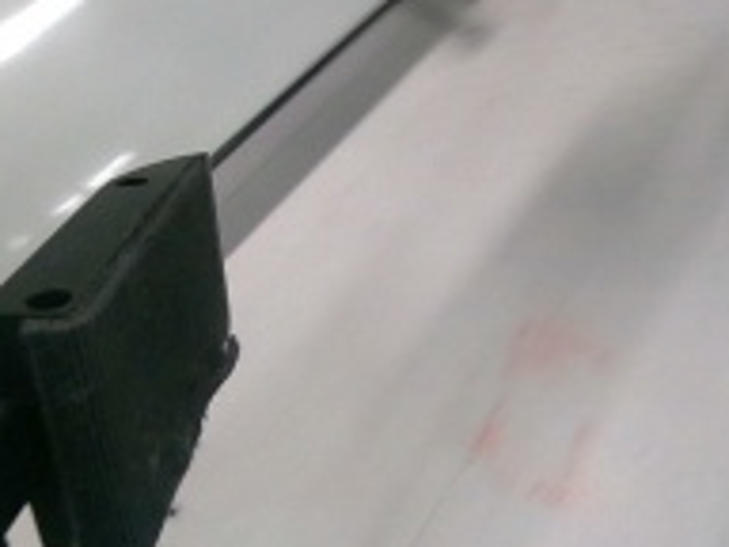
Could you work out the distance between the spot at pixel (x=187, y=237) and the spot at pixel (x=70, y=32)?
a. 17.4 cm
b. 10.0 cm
b. 10.0 cm
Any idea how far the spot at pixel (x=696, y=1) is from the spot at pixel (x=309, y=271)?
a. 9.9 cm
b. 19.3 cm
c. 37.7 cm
b. 19.3 cm
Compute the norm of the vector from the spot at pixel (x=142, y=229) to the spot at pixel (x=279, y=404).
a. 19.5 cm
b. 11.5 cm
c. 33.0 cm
b. 11.5 cm
